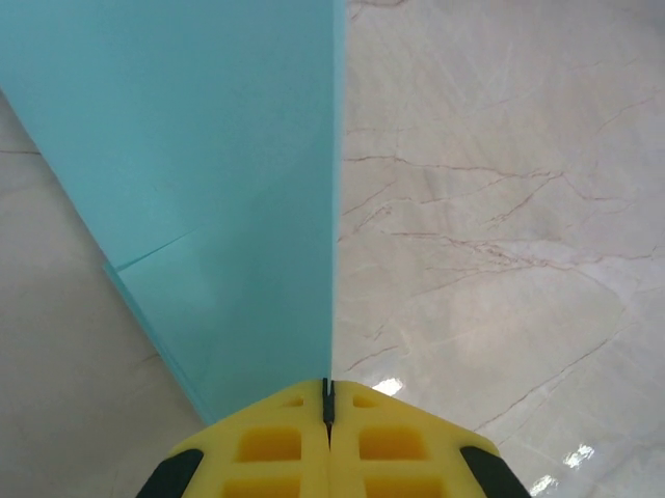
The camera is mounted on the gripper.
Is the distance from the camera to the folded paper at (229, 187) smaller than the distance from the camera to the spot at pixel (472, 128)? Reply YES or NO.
YES
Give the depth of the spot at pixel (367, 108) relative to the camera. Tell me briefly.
It's about 0.126 metres away.
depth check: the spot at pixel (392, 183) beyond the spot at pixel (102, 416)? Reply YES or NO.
YES
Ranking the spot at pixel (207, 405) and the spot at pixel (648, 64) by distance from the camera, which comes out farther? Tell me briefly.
I think the spot at pixel (648, 64).
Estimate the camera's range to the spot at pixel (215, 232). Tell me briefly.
0.103 metres from the camera.
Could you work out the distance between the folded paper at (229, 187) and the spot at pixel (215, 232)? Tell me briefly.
0.012 metres or so.
